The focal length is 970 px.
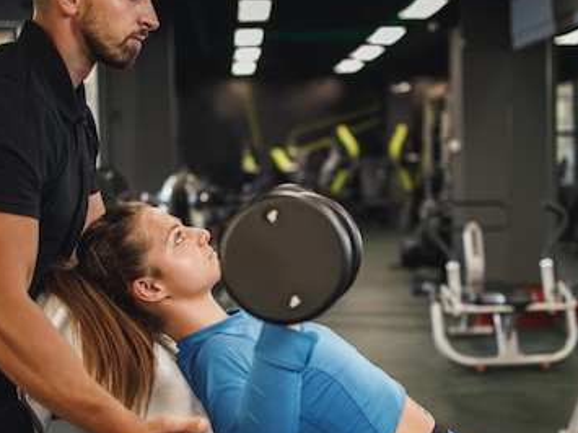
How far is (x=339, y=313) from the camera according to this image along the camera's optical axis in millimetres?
6731

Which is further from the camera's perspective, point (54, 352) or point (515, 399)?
point (515, 399)

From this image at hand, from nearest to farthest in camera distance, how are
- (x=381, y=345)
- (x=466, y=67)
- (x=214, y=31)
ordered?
(x=381, y=345) → (x=466, y=67) → (x=214, y=31)

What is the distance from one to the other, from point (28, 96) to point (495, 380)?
12.3ft

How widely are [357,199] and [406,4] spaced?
5526 mm

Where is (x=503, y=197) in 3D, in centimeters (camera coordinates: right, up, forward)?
(153, 13, 683)

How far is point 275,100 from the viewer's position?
16.8 m

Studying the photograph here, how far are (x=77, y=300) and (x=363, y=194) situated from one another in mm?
13127

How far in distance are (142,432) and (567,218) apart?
4.79 meters

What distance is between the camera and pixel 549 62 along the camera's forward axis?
6322 mm

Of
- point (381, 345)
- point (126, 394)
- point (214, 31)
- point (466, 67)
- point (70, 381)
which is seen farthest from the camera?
point (214, 31)

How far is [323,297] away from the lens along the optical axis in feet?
3.18

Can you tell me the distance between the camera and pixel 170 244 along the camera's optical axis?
136 centimetres

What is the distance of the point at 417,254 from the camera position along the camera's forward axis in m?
8.68

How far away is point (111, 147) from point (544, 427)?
4.82m

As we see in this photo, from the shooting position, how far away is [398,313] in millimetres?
6660

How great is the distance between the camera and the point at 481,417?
391 cm

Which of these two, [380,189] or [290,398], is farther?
[380,189]

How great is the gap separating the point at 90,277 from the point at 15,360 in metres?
0.31

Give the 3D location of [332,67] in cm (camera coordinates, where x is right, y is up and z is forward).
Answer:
(75, 253, 1646)

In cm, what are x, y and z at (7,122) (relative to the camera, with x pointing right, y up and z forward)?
(-33, 11, 116)

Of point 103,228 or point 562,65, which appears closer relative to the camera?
point 103,228

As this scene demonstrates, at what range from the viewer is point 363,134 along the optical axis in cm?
1649
